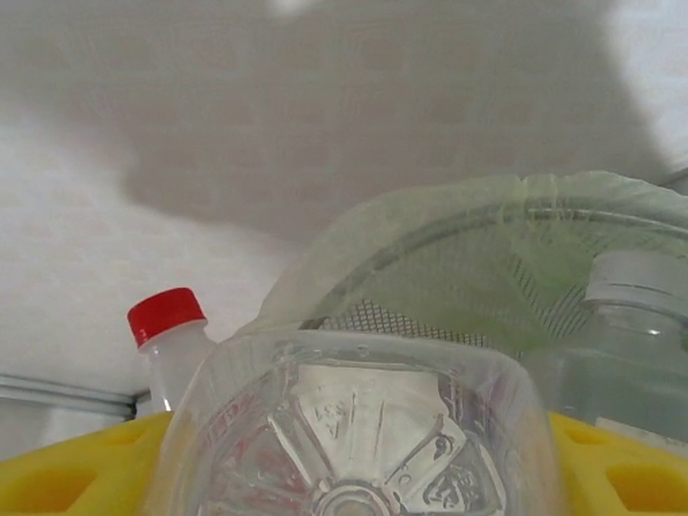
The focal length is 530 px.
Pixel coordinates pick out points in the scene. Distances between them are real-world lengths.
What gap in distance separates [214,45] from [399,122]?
0.431ft

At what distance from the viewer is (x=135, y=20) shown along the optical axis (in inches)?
10.88

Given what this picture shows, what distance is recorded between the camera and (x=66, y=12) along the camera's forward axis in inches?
10.60

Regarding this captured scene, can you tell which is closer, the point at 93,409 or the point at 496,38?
the point at 496,38

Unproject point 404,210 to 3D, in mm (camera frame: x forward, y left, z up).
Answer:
(212, -24, 19)

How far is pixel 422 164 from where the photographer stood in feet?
1.319

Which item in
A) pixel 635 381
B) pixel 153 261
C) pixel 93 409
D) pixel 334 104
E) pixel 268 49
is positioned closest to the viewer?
pixel 635 381

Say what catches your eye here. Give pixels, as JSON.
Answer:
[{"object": "clear bottle", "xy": [353, 449]}]

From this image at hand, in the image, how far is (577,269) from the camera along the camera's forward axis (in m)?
0.194

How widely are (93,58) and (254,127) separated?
104 millimetres

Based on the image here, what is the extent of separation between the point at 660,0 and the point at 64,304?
1.970ft

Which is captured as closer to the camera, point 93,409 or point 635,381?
point 635,381

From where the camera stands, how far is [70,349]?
0.719 metres

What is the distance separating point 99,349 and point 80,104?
0.486 meters

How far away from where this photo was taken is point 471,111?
0.354 meters

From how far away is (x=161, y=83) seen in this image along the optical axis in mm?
314

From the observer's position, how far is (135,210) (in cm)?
43.0

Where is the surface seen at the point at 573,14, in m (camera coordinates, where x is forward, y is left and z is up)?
(0.289, -0.128, 0.136)
